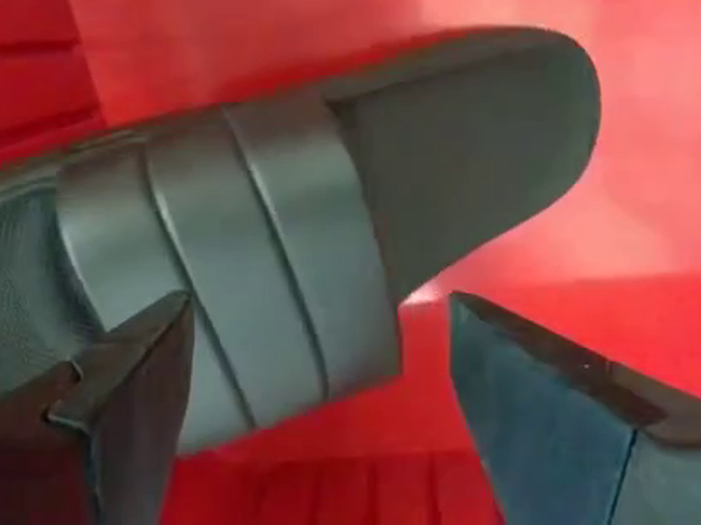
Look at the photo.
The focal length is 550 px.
Query: Which side of the fingers is the black slide located at (243, 236) on, and how far over? No need to be exact.
Result: My estimate is 2 centimetres left.
Query: How far forward must the end effector still travel before its fingertips draw even with the black slide located at (243, 236)? No need to be exact.
Result: Approximately 3 centimetres.
